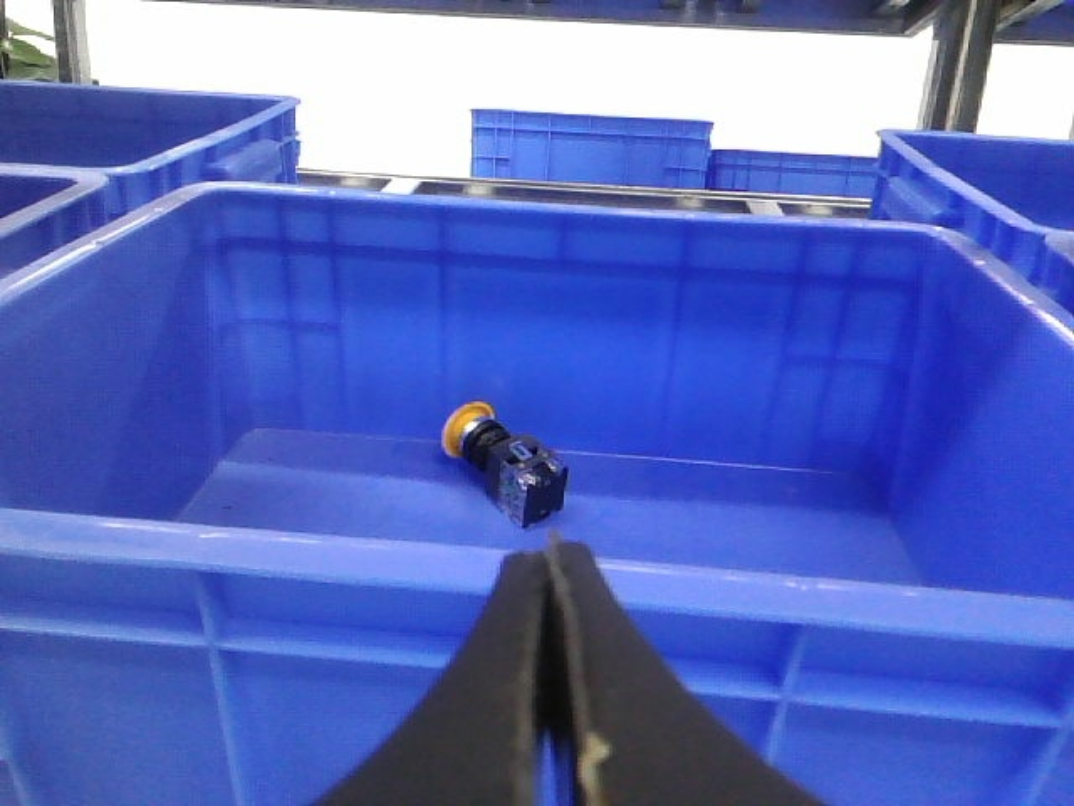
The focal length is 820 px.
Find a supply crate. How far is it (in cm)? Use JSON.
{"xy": [594, 150], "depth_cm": 147.8}
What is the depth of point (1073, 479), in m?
0.312
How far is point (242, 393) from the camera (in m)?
0.519
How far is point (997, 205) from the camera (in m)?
0.514
